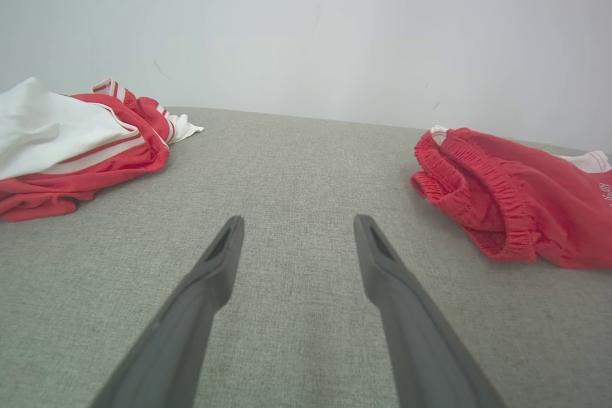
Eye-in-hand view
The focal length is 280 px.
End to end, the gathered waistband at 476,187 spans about 122 mm.
